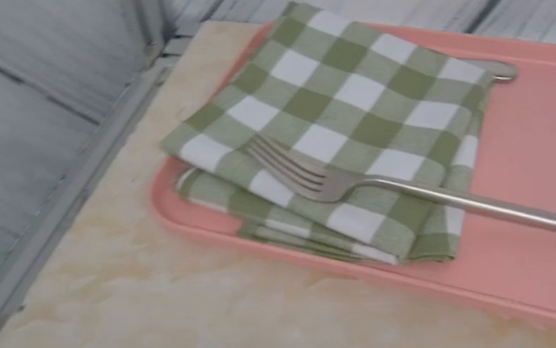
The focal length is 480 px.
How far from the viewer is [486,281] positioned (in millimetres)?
218

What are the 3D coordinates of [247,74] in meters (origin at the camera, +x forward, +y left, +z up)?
(0.318, 0.018, 0.057)

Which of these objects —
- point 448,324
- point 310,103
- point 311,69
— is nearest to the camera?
point 448,324

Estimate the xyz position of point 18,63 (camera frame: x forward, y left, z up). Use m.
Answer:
(0.334, 0.171, 0.065)

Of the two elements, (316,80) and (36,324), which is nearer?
(36,324)

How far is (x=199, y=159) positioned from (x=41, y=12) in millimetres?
173

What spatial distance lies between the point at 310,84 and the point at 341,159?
0.064m

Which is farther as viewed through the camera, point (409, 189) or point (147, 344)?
point (409, 189)

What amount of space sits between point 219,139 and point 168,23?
0.670ft

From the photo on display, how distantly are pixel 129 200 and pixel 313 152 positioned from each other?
0.373 ft

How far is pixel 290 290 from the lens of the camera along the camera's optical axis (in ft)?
0.753

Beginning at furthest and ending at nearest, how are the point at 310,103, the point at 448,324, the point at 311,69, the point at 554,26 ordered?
the point at 554,26 → the point at 311,69 → the point at 310,103 → the point at 448,324

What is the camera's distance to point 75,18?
1.234 ft

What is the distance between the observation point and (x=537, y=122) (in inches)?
11.50

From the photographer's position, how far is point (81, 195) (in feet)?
1.068

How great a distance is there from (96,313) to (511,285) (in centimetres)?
20.2

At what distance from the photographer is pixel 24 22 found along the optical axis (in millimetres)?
337

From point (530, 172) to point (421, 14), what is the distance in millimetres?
169

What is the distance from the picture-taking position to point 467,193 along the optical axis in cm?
24.2

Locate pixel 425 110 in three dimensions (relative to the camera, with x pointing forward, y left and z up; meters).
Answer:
(0.281, -0.086, 0.032)

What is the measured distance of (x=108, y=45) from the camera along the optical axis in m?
0.407

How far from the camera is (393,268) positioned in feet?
0.751
